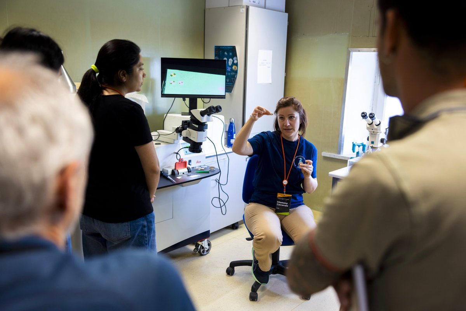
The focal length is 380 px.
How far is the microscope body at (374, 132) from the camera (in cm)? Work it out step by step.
Edges: (370, 112), (376, 150)
Real span ≈ 29.2 cm
Apparent span = √((376 − 370)² + (150 − 112)²) = 38 px
Depth = focal length × real span / apparent span = 380 × 29.2 / 38 = 292.0 cm
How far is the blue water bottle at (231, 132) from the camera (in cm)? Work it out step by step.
Edges: (230, 118), (230, 148)
Real span ≈ 28.0 cm
Apparent span = 148 − 118 = 30 px
Depth = focal length × real span / apparent span = 380 × 28.0 / 30 = 354.7 cm
